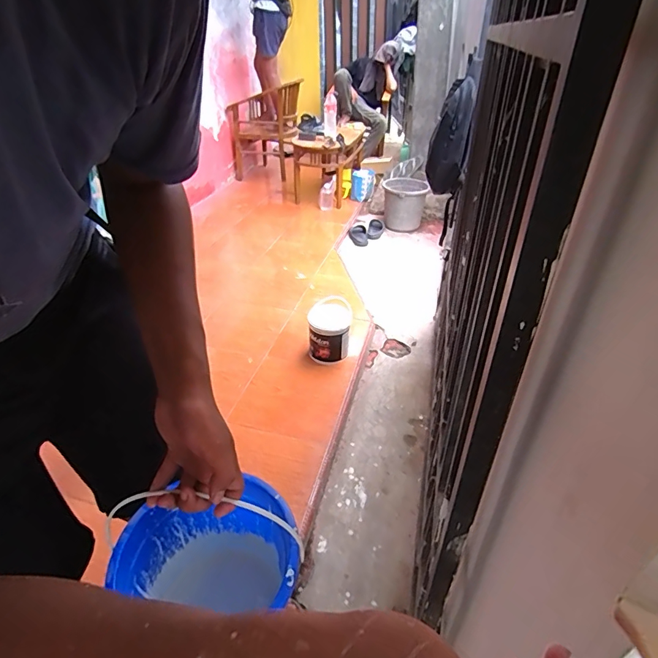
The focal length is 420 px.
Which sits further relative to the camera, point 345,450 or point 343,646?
point 345,450

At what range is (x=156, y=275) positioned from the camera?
17.81 inches

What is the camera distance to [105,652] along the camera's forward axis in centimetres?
19.3

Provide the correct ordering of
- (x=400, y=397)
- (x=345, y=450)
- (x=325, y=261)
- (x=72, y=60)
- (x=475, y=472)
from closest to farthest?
(x=72, y=60) → (x=475, y=472) → (x=345, y=450) → (x=400, y=397) → (x=325, y=261)

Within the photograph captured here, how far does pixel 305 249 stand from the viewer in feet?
8.331

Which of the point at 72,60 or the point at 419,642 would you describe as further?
the point at 72,60

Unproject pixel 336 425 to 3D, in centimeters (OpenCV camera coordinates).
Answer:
(2.7, 34.3, 150.4)

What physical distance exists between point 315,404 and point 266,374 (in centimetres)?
24.7

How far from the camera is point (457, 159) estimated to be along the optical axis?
150.1 centimetres

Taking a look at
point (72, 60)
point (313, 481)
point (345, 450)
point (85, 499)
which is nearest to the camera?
point (72, 60)

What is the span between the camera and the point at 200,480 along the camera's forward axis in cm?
44.7

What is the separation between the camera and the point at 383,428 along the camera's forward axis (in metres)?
1.541

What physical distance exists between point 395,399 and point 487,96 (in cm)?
107.8

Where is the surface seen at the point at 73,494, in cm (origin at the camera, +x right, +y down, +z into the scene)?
(-37.0, 23.9, 61.3)

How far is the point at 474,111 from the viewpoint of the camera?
1.408 m

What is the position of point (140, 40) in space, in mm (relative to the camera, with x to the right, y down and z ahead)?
(-105, -162, 237)

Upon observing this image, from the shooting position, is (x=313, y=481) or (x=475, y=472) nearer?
(x=475, y=472)

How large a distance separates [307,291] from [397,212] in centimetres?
97.1

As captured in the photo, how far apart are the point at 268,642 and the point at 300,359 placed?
5.249 ft

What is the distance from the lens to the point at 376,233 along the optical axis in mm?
2832

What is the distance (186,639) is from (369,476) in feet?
4.170

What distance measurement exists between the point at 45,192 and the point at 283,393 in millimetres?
1407

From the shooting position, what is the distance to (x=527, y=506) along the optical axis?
526mm
